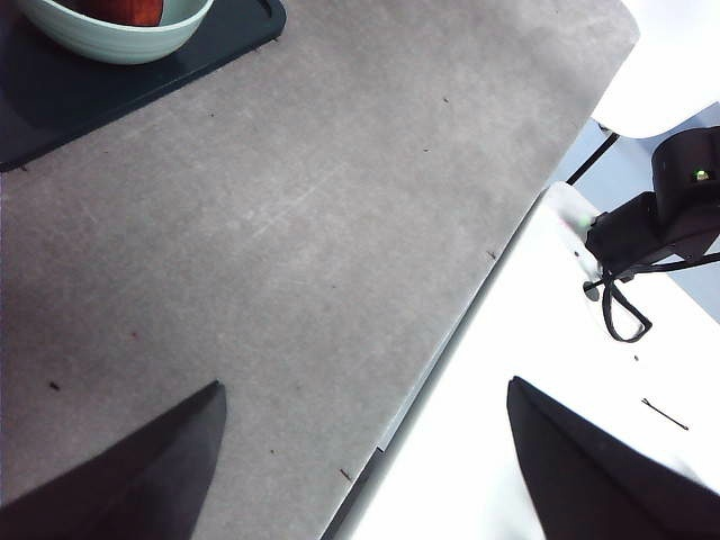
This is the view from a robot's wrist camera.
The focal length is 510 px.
Is the spot at (612, 111) more remote from the camera than the spot at (515, 296)?
=> yes
Determine whether the spot at (685, 93) is located at a distance greater than 160 centimetres from the camera.
=> no
please estimate depth for the spot at (7, 151)
Give it in centimetres. Round it.
=> 28 centimetres
Is the distance from the camera to the spot at (141, 168) greater than the distance to the spot at (142, 406)?
=> yes
